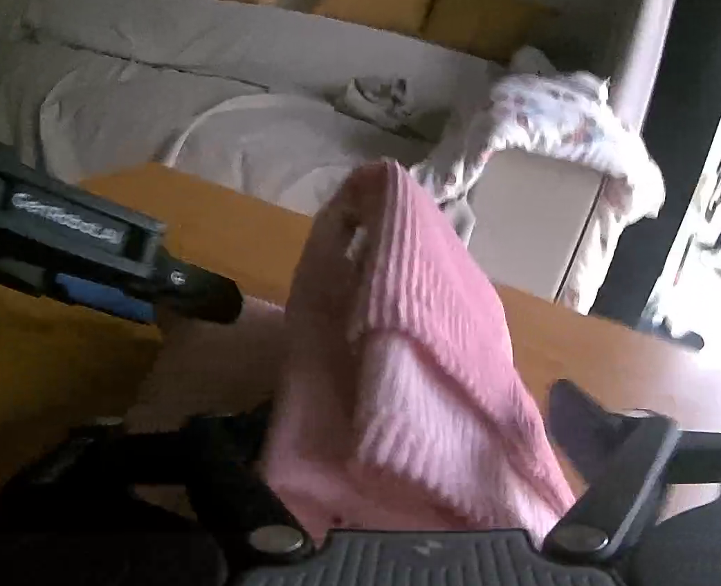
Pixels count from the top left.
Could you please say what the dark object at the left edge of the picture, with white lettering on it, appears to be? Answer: Part of a robotic gripper
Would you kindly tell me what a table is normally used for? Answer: A table is normally used for placing things on, such as when eating or working.
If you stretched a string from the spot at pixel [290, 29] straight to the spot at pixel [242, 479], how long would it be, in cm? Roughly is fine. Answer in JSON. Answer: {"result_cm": 172}
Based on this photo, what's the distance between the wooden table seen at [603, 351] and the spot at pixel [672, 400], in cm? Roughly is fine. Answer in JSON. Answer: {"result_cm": 7}
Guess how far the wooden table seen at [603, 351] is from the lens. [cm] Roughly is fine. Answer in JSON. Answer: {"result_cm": 36}
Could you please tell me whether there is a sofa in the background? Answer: Yes, there is a light-coloured sofa in the background.
